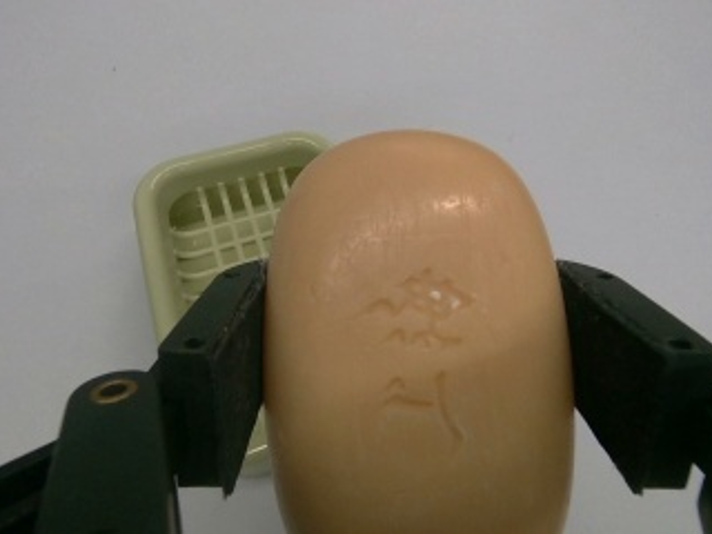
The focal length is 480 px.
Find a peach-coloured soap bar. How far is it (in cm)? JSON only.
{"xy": [421, 390], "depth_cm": 7.3}
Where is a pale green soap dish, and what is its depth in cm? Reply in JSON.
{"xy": [212, 194], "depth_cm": 20.3}
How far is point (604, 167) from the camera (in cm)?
24.7
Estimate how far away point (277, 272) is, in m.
0.084
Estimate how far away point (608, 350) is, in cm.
7.7
